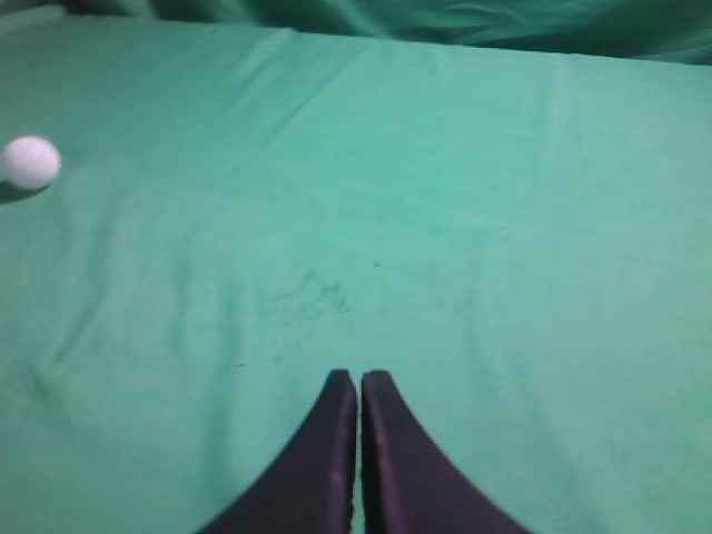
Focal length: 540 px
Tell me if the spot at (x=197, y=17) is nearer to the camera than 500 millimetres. No.
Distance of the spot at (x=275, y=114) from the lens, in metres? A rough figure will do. Approximately 0.55 metres.
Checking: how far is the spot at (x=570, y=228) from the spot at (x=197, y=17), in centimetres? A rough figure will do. Approximately 67 centimetres.
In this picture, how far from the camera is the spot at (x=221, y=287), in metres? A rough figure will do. Approximately 0.35 metres.
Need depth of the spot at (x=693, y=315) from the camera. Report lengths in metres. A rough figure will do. Approximately 0.32 metres.
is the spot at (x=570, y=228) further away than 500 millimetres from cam No.
